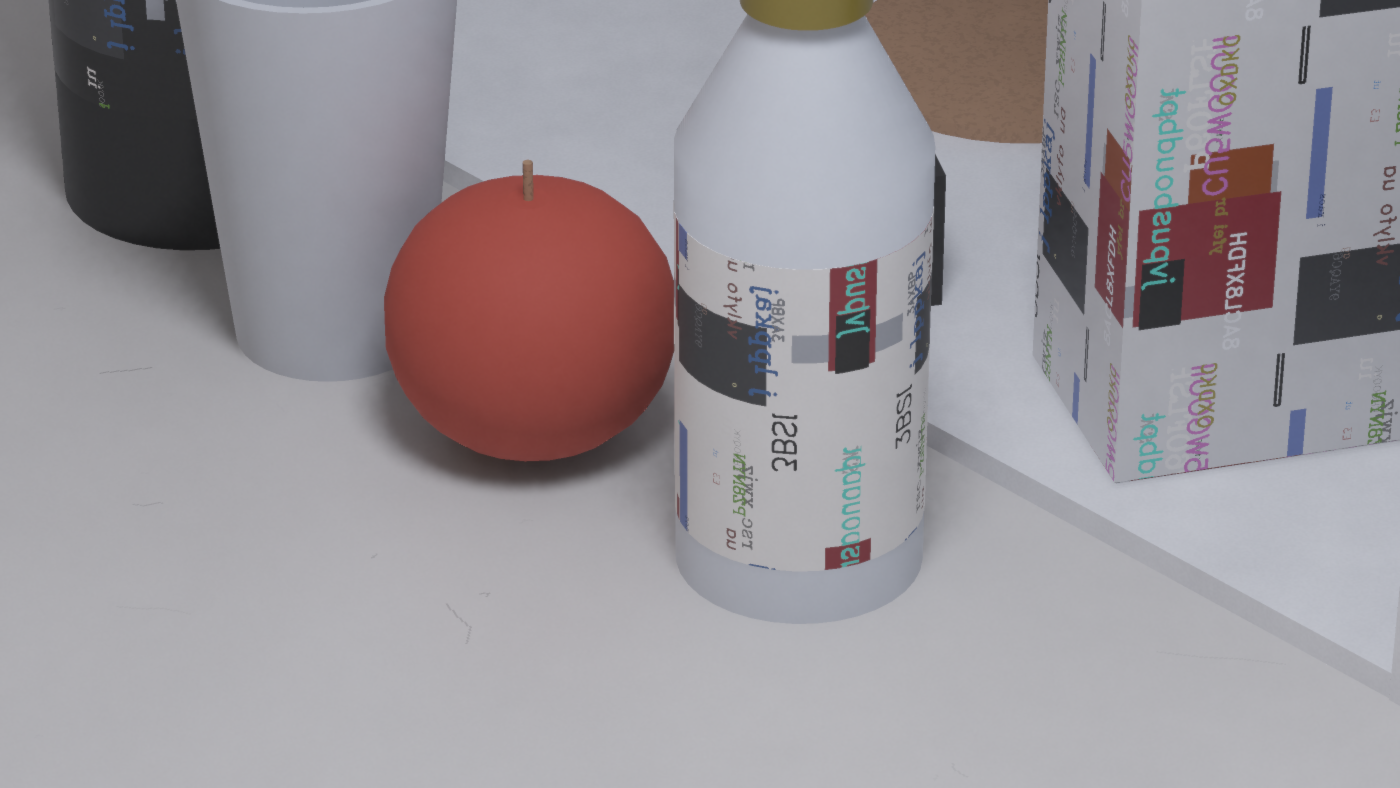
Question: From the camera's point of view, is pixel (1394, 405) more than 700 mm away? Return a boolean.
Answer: true

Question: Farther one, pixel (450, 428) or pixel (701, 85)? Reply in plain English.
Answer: Pixel (701, 85) is deeper.

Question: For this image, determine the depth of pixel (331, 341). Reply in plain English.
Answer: Around 1164 mm.

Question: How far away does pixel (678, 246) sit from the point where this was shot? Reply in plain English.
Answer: Looks like 1050 mm.

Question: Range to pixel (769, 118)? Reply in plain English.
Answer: Somewhere near 1019 mm.

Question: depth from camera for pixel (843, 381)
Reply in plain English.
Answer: 1045 mm or so.

